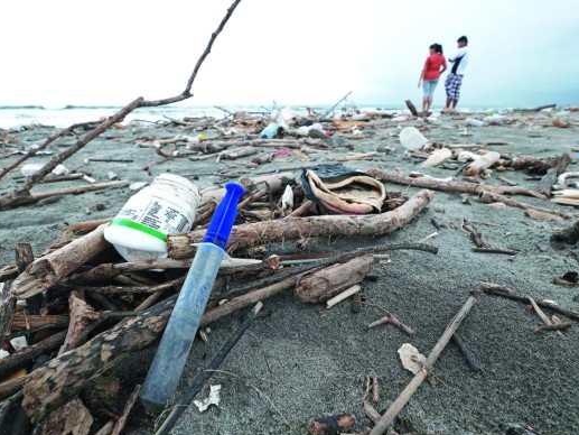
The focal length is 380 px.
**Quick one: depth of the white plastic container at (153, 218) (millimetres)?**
357 mm.

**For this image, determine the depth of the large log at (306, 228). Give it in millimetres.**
425 mm.

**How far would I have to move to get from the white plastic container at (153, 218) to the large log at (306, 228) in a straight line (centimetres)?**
16.3 cm.

